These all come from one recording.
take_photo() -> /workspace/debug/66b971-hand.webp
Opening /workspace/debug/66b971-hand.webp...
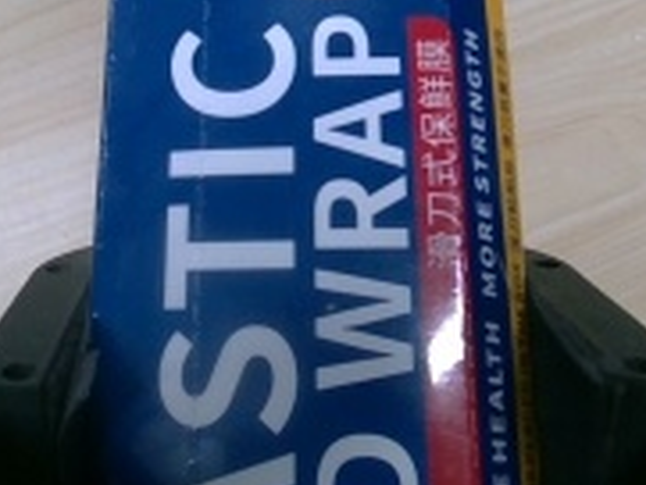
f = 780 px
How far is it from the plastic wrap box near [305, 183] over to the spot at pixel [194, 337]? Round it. ~2 cm
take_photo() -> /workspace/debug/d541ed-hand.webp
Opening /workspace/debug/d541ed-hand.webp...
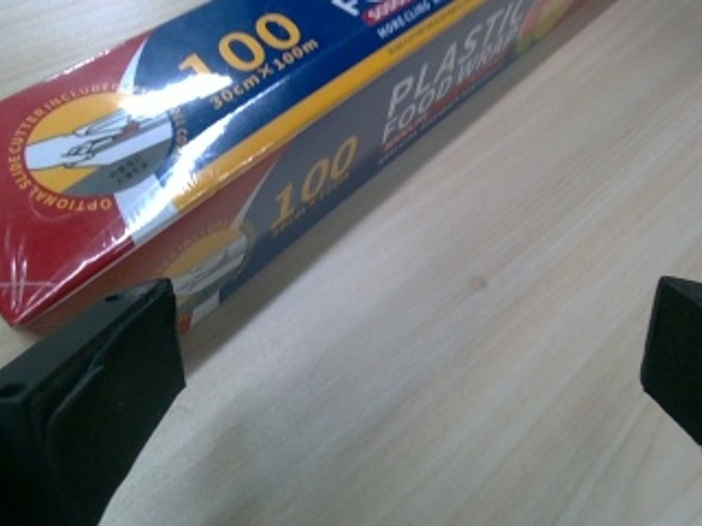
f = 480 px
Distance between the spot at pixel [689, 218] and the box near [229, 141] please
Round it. ~18 cm
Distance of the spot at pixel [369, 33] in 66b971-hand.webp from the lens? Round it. ~9 cm
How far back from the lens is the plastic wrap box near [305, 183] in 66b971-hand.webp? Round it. ~9 cm
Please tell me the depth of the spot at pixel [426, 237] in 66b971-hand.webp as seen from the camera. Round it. ~9 cm
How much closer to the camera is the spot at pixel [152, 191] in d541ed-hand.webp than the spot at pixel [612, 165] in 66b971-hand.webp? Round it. 18 cm
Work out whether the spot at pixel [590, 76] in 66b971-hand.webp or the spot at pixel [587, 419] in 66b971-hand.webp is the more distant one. the spot at pixel [590, 76] in 66b971-hand.webp
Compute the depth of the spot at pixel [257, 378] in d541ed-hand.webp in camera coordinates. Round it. ~14 cm
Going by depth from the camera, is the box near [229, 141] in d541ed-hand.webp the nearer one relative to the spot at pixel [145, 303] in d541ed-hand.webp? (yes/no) no
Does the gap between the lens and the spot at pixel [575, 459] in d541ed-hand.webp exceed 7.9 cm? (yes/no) yes
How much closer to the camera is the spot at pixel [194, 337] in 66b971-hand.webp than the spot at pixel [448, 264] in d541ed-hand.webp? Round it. 8 cm
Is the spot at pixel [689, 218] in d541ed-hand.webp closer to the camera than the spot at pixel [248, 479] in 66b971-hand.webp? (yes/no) no
